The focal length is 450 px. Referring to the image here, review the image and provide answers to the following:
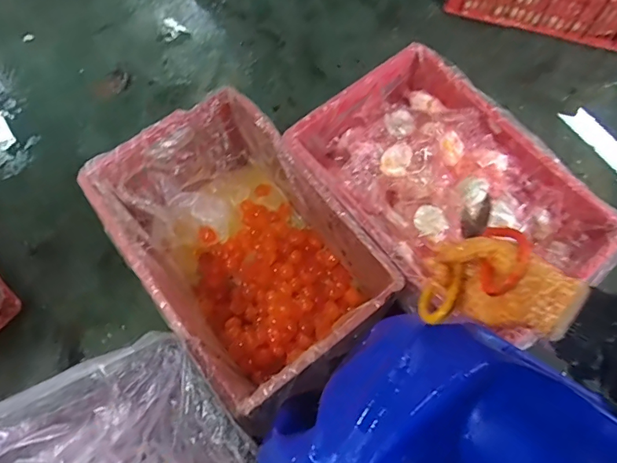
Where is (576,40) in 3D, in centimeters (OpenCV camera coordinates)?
(53.1, -37.8, 88.9)

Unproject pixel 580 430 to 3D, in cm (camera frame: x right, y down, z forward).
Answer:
(26.3, 19.3, 43.5)

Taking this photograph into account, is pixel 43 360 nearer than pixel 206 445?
No

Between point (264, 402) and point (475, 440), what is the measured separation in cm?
26.9

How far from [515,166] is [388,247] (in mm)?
243

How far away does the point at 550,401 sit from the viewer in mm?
439

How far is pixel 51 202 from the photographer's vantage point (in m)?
0.92

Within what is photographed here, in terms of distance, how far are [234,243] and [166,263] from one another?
0.16 m

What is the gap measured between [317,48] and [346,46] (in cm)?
6.8

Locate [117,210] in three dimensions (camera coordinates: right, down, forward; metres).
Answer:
(-0.294, -0.032, 0.690)

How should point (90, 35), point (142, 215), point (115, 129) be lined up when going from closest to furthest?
point (142, 215) → point (115, 129) → point (90, 35)

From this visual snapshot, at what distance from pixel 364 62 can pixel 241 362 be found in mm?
691

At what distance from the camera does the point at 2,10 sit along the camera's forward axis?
1139 mm

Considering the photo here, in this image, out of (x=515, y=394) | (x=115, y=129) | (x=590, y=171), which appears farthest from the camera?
(x=115, y=129)

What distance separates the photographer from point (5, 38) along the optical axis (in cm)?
111.0

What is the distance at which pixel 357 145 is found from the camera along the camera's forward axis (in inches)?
30.27

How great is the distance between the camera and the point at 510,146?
2.236 ft

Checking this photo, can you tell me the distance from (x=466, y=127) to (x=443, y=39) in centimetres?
38.9

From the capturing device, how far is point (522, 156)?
26.53 inches

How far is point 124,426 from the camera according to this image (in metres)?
0.53

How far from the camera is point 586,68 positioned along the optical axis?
2.948 ft

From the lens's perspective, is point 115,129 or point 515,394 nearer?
point 515,394

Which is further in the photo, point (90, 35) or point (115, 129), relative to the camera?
point (90, 35)
